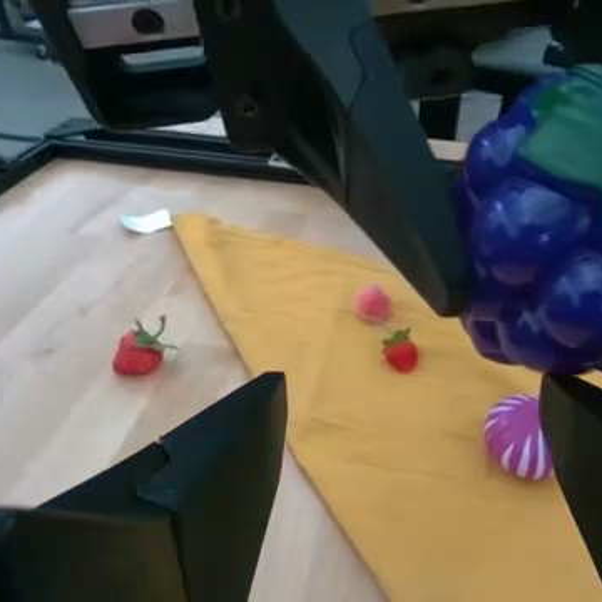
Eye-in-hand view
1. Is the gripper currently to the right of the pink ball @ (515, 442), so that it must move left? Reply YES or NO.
NO
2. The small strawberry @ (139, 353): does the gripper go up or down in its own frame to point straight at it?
down
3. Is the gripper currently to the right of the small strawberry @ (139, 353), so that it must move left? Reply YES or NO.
YES
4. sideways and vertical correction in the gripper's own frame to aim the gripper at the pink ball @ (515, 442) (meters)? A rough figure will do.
0.08 right, 0.13 down
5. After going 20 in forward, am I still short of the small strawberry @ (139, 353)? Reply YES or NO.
NO
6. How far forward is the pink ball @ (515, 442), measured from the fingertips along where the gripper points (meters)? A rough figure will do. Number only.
0.18
